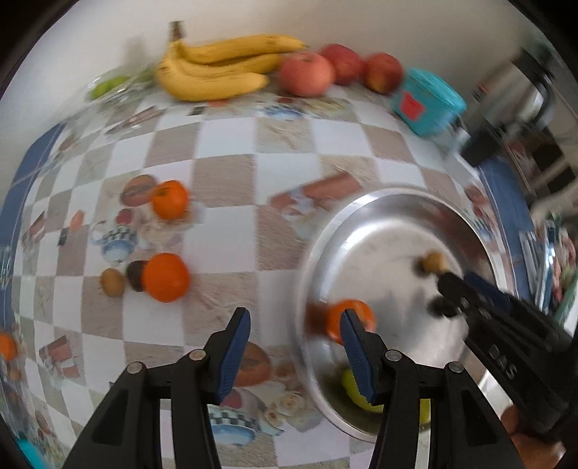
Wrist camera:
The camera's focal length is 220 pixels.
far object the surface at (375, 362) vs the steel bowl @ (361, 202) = steel bowl @ (361, 202)
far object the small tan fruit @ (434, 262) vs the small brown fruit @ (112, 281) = small tan fruit
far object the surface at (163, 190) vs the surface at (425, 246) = surface at (425, 246)
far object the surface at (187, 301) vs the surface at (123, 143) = surface at (123, 143)
